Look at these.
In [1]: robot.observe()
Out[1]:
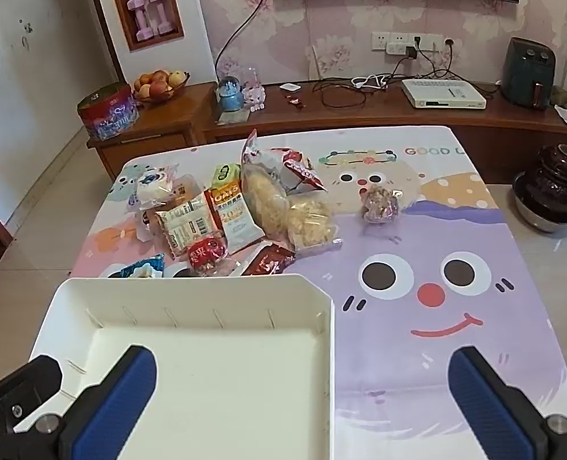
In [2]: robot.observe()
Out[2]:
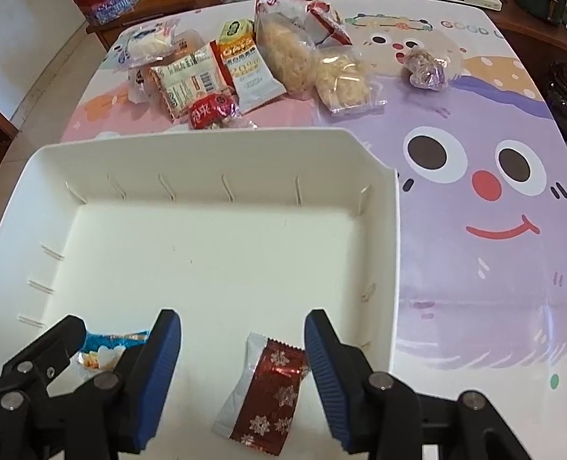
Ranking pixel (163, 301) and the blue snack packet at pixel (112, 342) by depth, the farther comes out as pixel (163, 301).
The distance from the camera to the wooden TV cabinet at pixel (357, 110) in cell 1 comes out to 131.7 centimeters.
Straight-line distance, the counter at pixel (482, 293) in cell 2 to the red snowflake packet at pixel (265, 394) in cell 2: 18.5 centimeters.
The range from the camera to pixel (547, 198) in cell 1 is 111.5 centimeters.
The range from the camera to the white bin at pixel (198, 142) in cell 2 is 22.5 centimeters.
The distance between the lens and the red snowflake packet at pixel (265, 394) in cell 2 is 20.4 centimeters.
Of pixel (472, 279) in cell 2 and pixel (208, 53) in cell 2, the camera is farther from pixel (208, 53) in cell 2.
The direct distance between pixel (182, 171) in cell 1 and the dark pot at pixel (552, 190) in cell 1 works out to 133.9 centimeters.
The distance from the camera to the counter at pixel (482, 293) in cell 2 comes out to 22.7 centimeters.
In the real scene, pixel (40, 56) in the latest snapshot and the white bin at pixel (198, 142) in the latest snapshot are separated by 247.7 centimeters, point to point.
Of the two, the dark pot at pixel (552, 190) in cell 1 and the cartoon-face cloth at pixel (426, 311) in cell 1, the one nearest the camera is the cartoon-face cloth.
